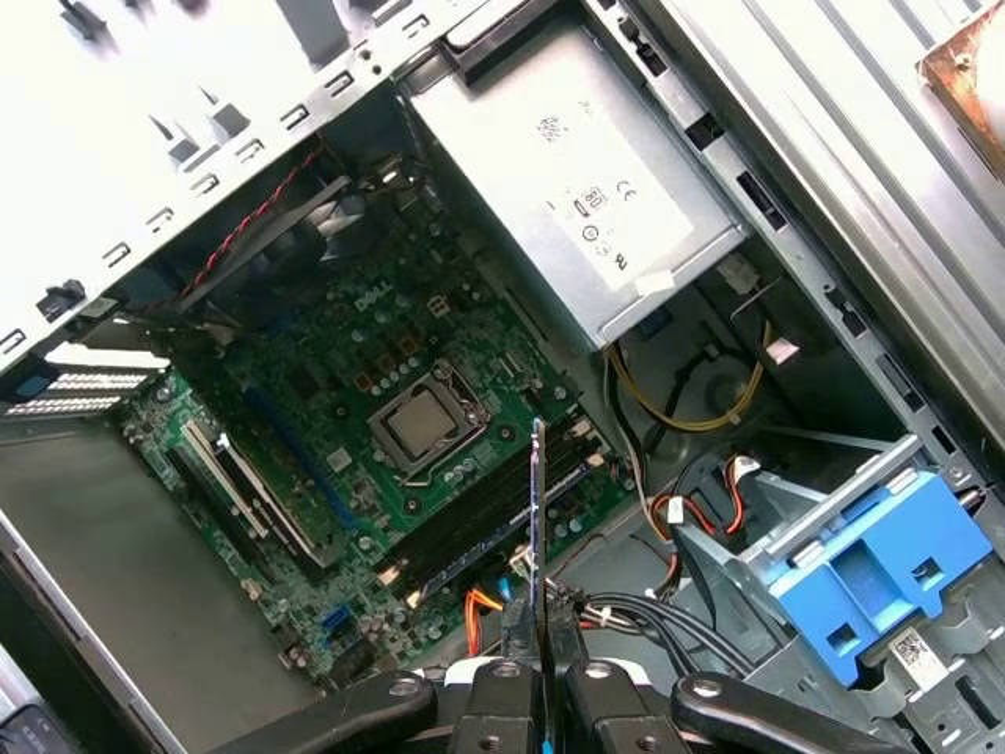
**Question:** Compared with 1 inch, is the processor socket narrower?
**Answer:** No.

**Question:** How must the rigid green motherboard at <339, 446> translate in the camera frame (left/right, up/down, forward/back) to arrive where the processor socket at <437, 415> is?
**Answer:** 2.5 inches right, then 0.8 inches up, then 0.2 inches back.

